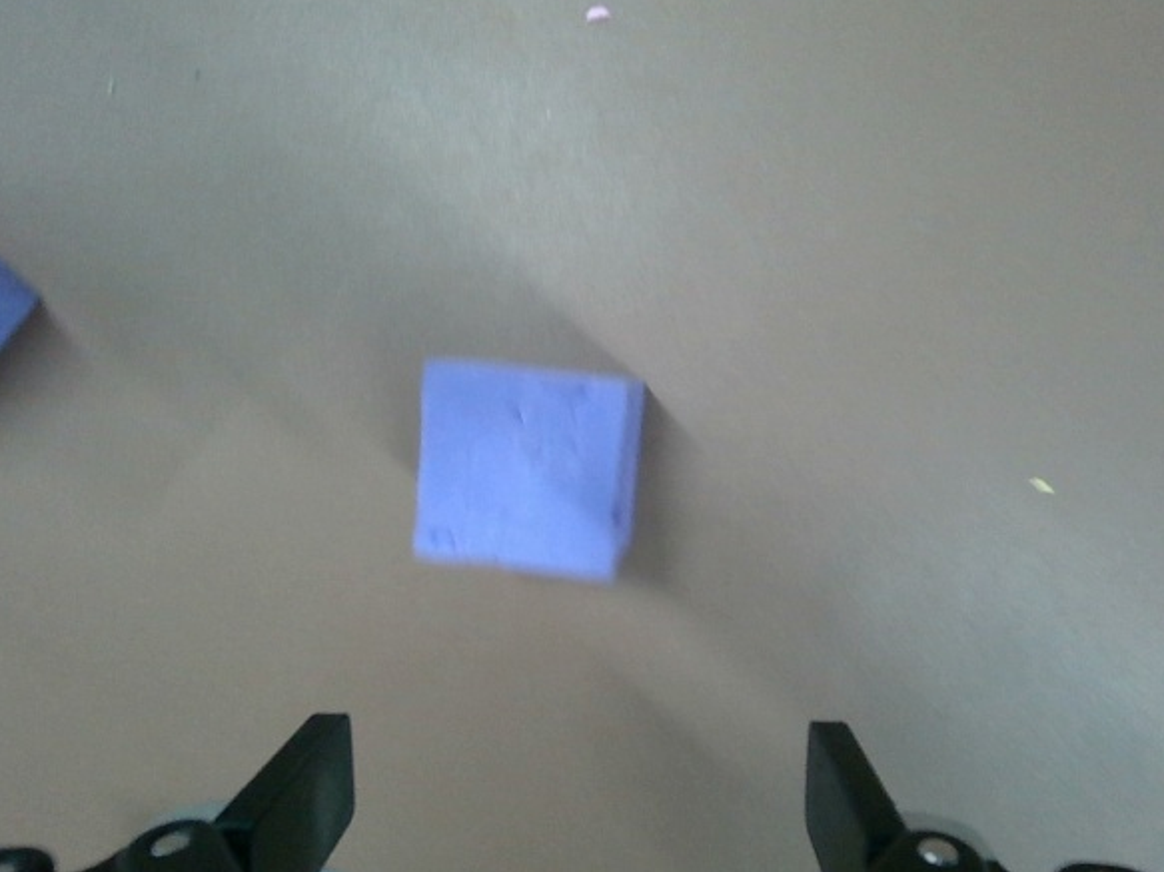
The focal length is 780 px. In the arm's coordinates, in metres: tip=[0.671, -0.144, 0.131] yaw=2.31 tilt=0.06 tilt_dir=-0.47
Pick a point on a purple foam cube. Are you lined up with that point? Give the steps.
Purple foam cube: pixel (8, 300)
Going straight down, the gripper lands at: (623, 594)
Error right in the picture ~ -0.229 m
Error up in the picture ~ 0.114 m
Picture right, in the arm's axes = (cos(yaw), sin(yaw)) = (cos(2.31), sin(2.31)) = (-0.674, 0.739)
Picture up, in the arm's axes = (-sin(yaw), cos(yaw)) = (-0.739, -0.674)
Move = error right * picture right + error up * picture up = -0.229 * (-0.674, 0.739) + 0.114 * (-0.739, -0.674) = (0.070, -0.246) m
New position = tip + move = (0.671, -0.144) + (0.070, -0.246) = (0.741, -0.390) m
Length of the move = sqrt(0.070**2 + (-0.246)**2) = 0.256 m
Lined up (within 0.02 m)? 0.256 >= 0.02, so no
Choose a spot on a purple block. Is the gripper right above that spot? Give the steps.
Purple block: pixel (528, 449)
Going straight down, the gripper lands at: (623, 594)
Error right in the picture ~ -0.023 m
Error up in the picture ~ 0.061 m
Picture right, in the arm's axes = (cos(yaw), sin(yaw)) = (cos(2.31), sin(2.31)) = (-0.674, 0.739)
Picture up, in the arm's axes = (-sin(yaw), cos(yaw)) = (-0.739, -0.674)
Move = error right * picture right + error up * picture up = -0.023 * (-0.674, 0.739) + 0.061 * (-0.739, -0.674) = (-0.030, -0.058) m
New position = tip + move = (0.671, -0.144) + (-0.030, -0.058) = (0.641, -0.202) m
Length of the move = sqrt((-0.030)**2 + (-0.058)**2) = 0.065 m
Lined up (within 0.02 m)? 0.065 >= 0.02, so no
